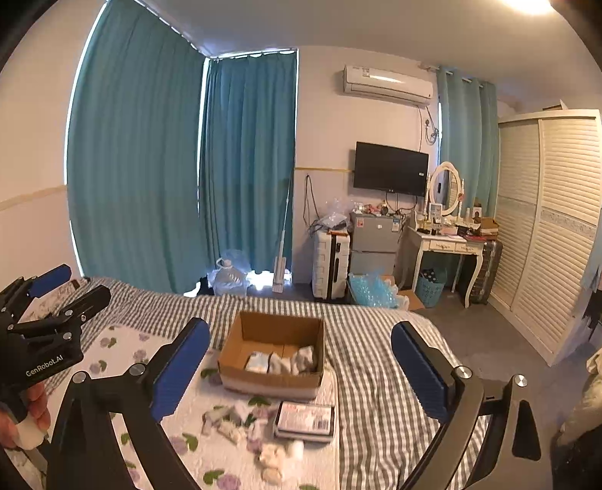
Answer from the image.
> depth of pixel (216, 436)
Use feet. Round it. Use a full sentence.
Pixel (216, 436) has a depth from the camera of 1 ft.
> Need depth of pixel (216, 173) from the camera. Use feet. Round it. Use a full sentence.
From the viewpoint of this photo, pixel (216, 173) is 7 ft away.
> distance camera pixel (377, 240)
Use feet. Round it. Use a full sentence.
The estimated depth of pixel (377, 240) from the camera is 6 ft.
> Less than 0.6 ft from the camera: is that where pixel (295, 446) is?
nope
